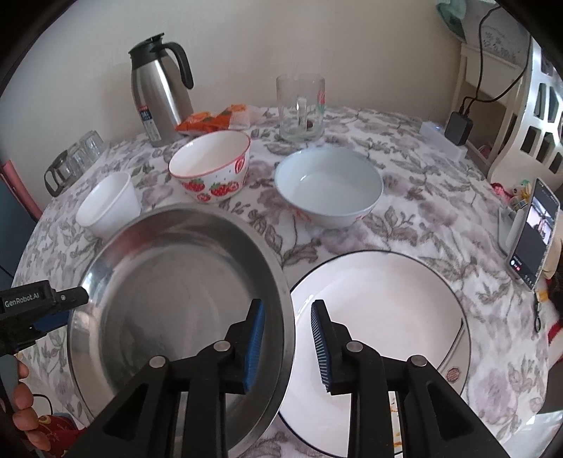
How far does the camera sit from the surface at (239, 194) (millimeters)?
The range from the camera to the surface at (239, 194) is 282 millimeters.
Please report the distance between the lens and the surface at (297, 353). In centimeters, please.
The distance from the camera to the surface at (297, 353) is 16.9 centimeters.
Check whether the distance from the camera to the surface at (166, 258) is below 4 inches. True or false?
False
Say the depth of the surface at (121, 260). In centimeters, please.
The surface at (121, 260) is at a depth of 18.9 centimeters.
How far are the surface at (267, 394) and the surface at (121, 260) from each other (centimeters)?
Taking depth into account, the surface at (267, 394) and the surface at (121, 260) are 20.4 centimeters apart.
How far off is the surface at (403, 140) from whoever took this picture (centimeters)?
The surface at (403, 140) sits 34.7 centimeters from the camera.
